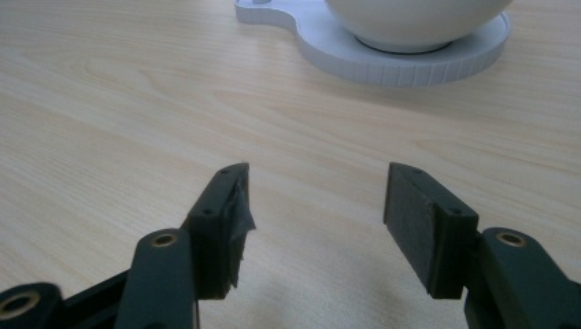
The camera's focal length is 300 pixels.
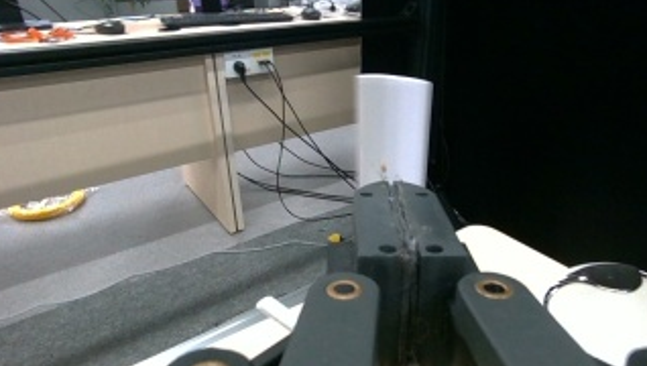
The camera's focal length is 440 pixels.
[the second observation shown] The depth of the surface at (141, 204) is 1954 millimeters.
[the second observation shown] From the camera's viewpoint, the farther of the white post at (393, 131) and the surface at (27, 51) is the surface at (27, 51).
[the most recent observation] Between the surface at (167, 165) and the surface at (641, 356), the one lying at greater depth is the surface at (167, 165).
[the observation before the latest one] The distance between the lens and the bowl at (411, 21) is 176 millimeters.
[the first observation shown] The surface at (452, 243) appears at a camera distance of 71 millimeters.
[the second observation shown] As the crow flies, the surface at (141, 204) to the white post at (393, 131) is 2000 millimeters.
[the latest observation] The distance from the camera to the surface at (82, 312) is 1368 millimeters.
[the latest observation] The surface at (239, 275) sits 1508 millimeters from the camera.
